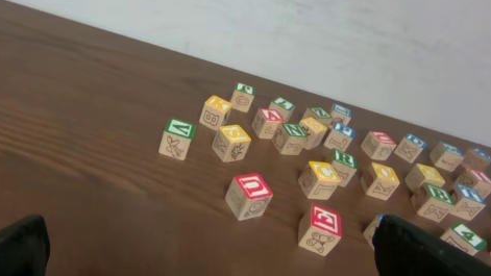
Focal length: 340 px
Query: So is the block at <249, 196> left of the fingers, or right of them?
Result: right
Query: gripper pushed 78 millimetres where it points... still short of the block at <249, 196>? (Y/N)
Result: Y
